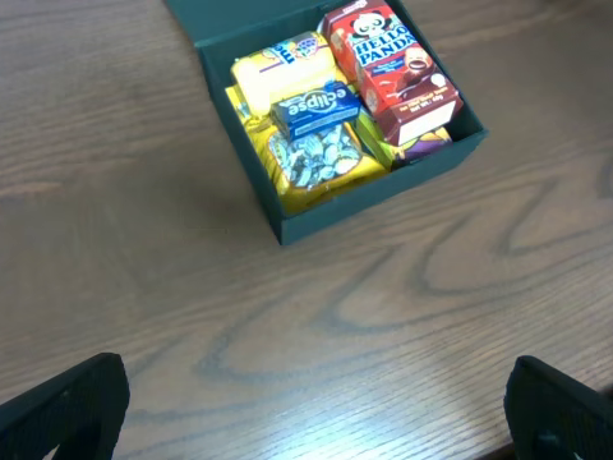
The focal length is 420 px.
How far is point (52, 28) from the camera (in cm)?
45.1
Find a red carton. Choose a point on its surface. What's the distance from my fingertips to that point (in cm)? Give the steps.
Where the fingertips would meet: pixel (310, 378), depth ≈ 9.5 cm
Red carton: pixel (408, 91), depth ≈ 34.8 cm
Ahead = object depth - fingertip depth = 34.8 - 9.5 = 25.3 cm
Right of the fingertips ≈ 8.0 cm
Down from the fingertips ≈ -15.1 cm
Straight-line distance = sqrt(ahead^2 + right^2 + down^2) = sqrt(25.3^2 + 8.0^2 + (-15.1)^2) = 30.5 cm
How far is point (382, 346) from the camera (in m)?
0.382
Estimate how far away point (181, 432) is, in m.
0.352
